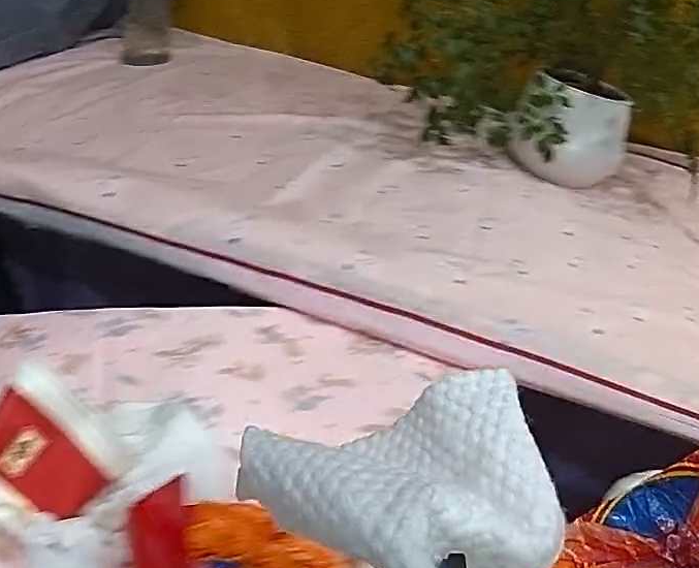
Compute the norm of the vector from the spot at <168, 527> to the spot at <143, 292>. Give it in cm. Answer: 34cm
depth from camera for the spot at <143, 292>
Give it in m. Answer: 0.60m
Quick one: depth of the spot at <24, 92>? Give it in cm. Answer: 88cm
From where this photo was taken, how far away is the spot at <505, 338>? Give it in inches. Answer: 19in
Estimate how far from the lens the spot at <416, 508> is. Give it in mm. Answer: 121mm
